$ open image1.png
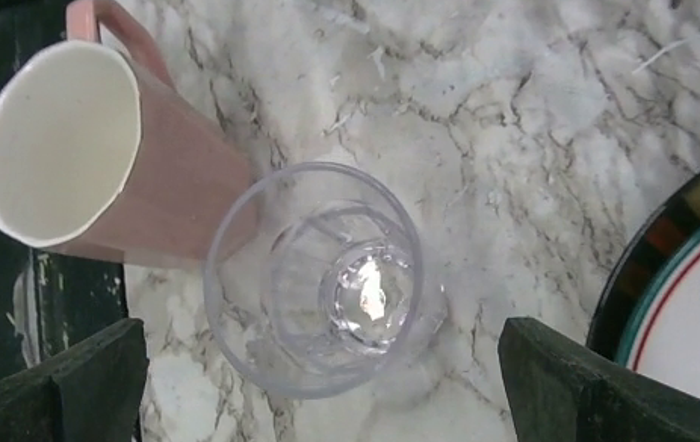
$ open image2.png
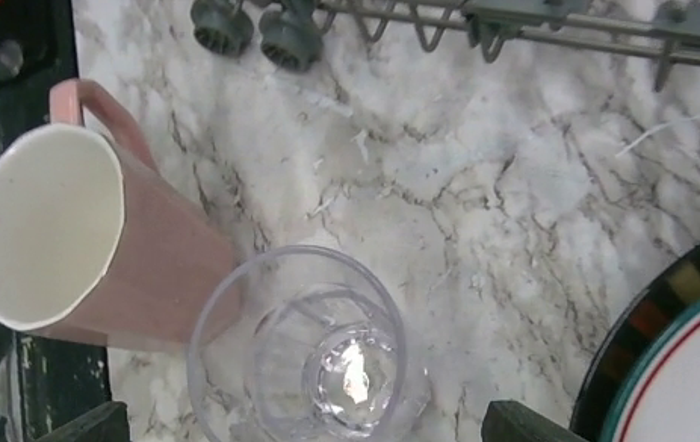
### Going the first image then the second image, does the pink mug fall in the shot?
yes

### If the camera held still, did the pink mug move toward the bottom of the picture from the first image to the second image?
yes

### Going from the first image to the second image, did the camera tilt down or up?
up

